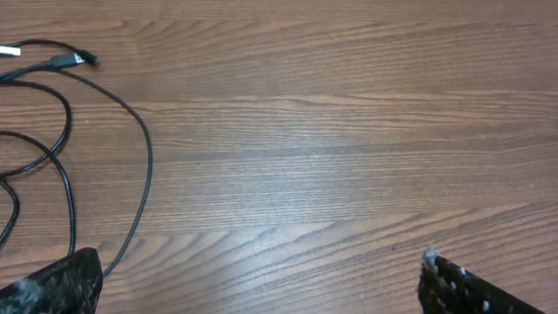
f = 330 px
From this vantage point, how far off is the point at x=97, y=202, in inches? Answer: 13
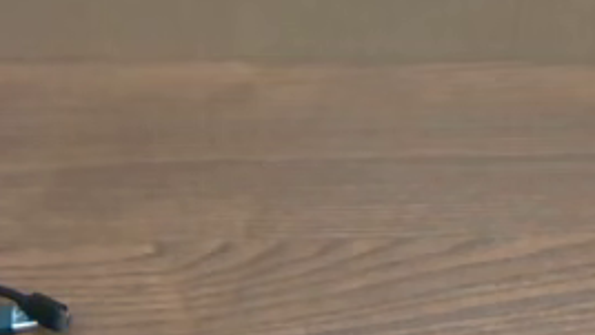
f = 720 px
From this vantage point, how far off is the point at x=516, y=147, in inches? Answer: 19
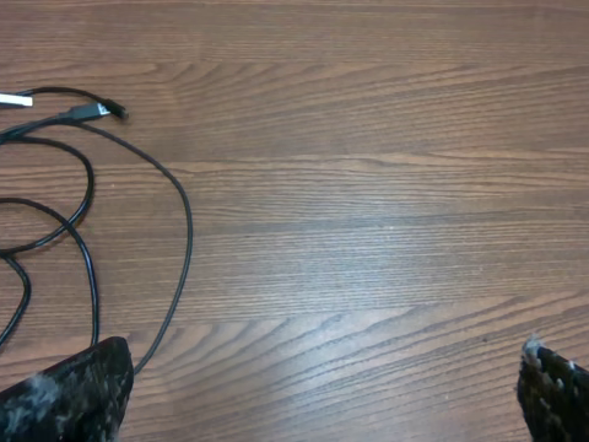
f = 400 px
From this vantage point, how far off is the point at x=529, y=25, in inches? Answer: 20
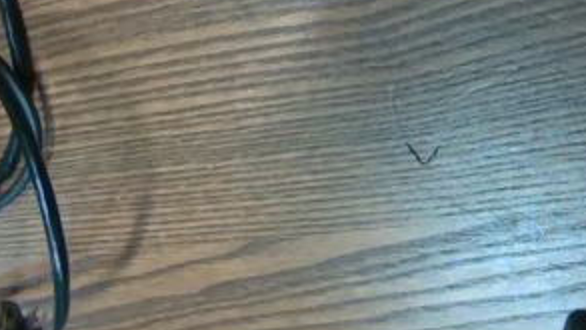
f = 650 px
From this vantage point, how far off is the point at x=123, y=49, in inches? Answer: 8
